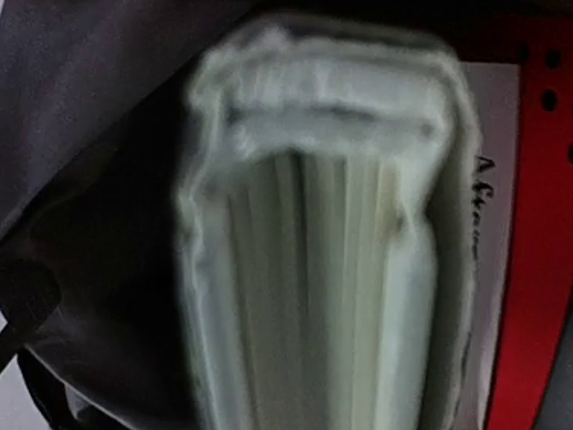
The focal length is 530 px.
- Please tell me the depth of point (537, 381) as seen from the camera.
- Approx. 189 millimetres.
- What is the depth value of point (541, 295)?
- Approx. 181 millimetres.
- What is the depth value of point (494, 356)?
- Approx. 206 millimetres.
